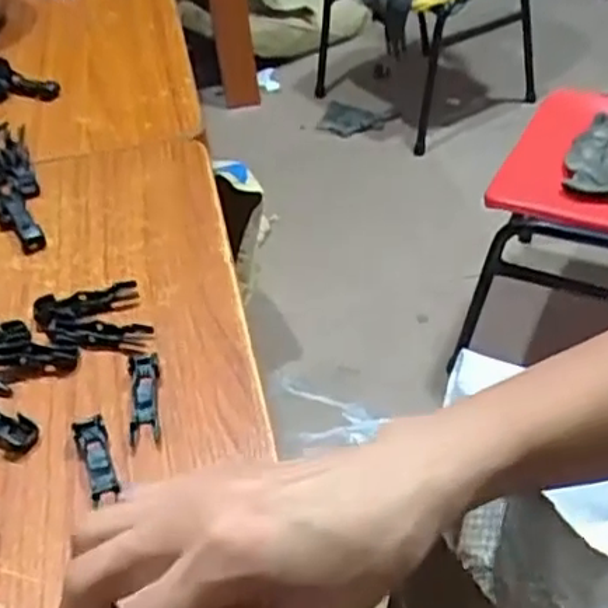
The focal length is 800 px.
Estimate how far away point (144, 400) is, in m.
0.382
